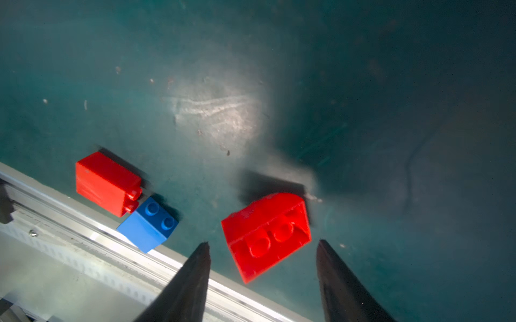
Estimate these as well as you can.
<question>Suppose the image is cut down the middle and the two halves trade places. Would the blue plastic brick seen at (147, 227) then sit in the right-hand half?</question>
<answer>Yes.</answer>
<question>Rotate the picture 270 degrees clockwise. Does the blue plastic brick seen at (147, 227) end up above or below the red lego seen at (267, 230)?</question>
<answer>Below.</answer>
